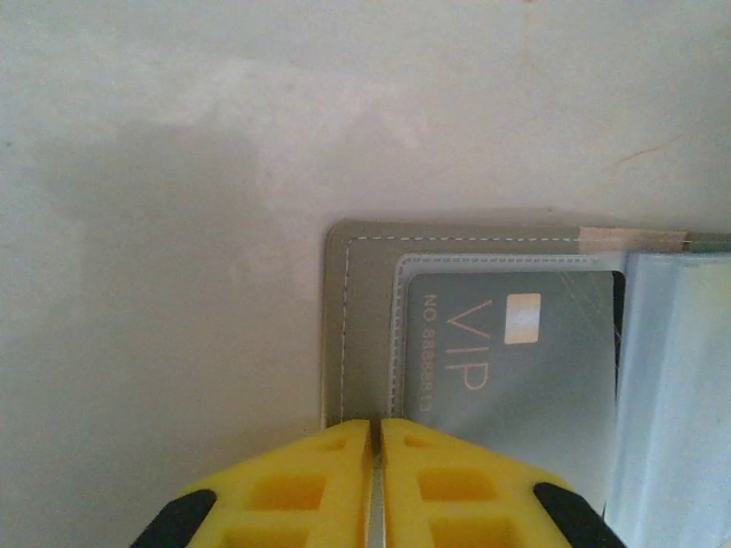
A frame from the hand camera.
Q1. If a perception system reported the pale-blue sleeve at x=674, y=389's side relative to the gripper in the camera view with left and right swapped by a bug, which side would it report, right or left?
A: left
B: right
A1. A

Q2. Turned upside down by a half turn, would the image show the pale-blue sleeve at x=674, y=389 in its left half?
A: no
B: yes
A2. B

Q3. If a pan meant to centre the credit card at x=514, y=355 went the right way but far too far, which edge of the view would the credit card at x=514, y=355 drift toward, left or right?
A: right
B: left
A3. B

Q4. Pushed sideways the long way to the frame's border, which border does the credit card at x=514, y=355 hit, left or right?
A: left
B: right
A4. A

